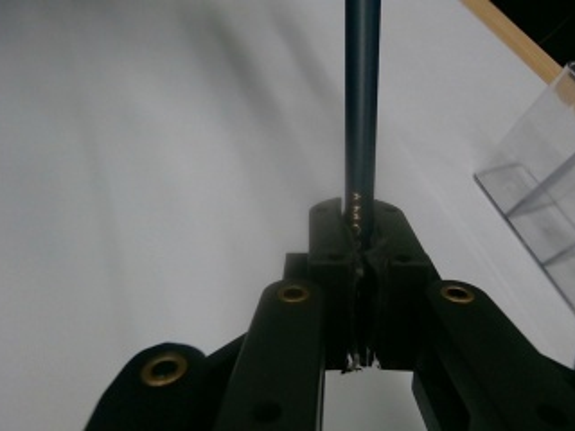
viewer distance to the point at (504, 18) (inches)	20.1
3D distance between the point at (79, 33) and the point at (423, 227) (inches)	11.6
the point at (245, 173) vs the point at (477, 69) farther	point at (477, 69)
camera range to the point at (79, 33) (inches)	12.1
